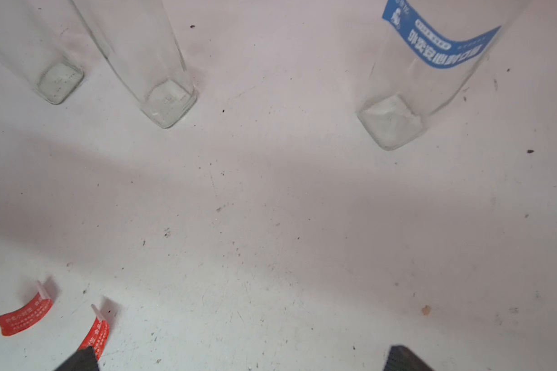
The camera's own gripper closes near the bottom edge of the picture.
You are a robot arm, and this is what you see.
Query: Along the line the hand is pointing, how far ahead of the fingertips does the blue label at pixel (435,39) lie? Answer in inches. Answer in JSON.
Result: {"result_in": 5.5}
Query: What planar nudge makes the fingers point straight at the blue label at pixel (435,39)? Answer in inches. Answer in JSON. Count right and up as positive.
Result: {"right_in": 4.5, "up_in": 3.3}
